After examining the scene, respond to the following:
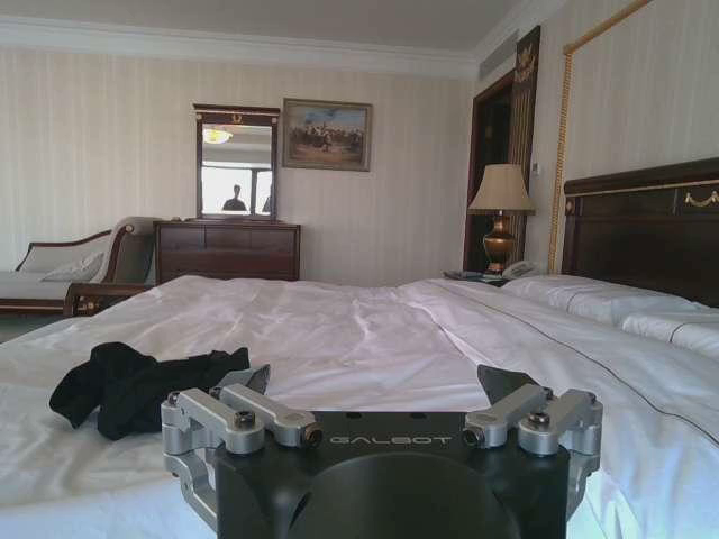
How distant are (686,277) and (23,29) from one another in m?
4.594

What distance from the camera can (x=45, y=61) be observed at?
3.421m

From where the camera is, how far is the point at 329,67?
368.1 centimetres

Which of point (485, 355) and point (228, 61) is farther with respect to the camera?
point (228, 61)

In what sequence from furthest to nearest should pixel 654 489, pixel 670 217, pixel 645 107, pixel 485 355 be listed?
1. pixel 645 107
2. pixel 670 217
3. pixel 485 355
4. pixel 654 489

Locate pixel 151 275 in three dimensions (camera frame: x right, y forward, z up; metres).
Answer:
(-1.670, 3.593, -0.024)

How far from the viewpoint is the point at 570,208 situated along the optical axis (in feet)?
7.429

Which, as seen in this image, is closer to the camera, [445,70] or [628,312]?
[628,312]

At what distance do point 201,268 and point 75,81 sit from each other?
184.0 centimetres

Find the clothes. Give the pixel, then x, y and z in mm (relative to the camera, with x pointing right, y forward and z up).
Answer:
(136, 387), at (-308, 617, -163)

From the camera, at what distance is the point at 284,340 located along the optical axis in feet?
3.551

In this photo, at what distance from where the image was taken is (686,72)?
1.655 meters

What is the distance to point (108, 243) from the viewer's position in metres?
3.024

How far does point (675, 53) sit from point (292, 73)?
2.751 metres

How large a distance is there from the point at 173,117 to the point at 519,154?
2.713 m

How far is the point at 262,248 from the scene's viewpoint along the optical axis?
132.18 inches

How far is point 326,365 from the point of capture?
0.927 meters

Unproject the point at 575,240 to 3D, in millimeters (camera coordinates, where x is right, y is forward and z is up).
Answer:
(1140, 2250, 165)
